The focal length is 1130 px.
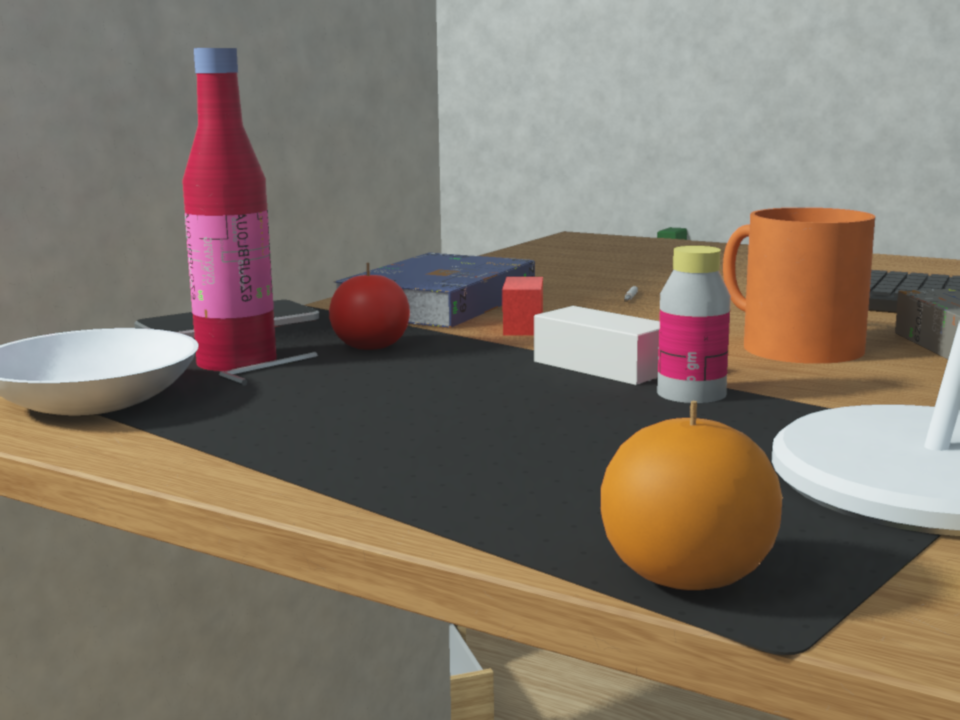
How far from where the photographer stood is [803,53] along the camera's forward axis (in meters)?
2.83

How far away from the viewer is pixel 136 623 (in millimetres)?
1215

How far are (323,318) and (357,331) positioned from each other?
0.489ft

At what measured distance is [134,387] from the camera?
713 mm

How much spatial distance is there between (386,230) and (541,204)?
69.71 inches

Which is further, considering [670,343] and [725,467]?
[670,343]

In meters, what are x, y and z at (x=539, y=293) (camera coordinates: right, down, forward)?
(0.049, -0.055, 0.929)

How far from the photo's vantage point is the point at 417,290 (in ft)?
3.20

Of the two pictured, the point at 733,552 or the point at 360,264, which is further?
the point at 360,264

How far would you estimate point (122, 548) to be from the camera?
1.19 meters

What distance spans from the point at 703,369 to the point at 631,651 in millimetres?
306

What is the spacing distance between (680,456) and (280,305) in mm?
632

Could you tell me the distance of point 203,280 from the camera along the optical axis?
2.700 feet

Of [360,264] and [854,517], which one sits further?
[360,264]

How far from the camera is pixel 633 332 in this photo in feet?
2.57

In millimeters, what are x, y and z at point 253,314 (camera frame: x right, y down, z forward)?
(-167, -34, 833)

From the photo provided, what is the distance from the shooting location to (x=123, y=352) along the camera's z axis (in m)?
0.82
